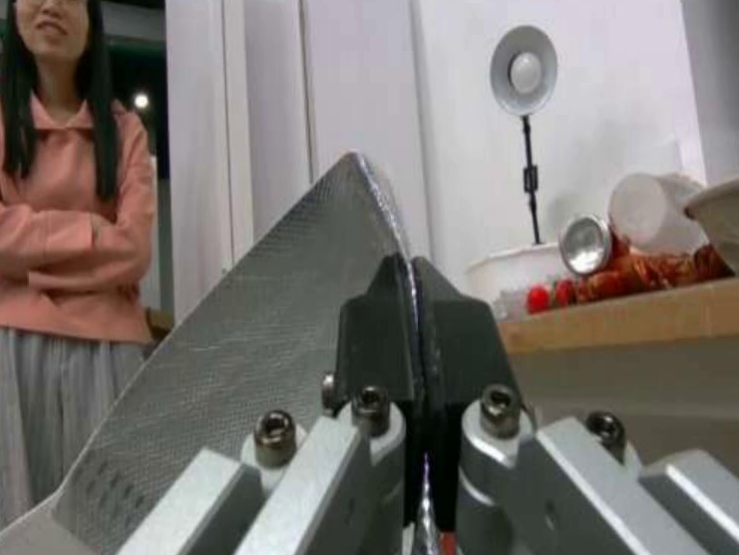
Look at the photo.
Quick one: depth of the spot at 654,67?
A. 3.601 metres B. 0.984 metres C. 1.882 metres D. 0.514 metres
B
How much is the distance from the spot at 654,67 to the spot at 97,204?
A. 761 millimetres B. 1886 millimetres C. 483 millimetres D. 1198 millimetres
D
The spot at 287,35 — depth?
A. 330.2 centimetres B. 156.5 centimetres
B
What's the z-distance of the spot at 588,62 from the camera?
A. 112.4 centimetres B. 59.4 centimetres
A
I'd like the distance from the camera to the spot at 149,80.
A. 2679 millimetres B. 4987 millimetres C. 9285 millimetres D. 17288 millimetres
B
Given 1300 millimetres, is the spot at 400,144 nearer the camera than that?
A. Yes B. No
B
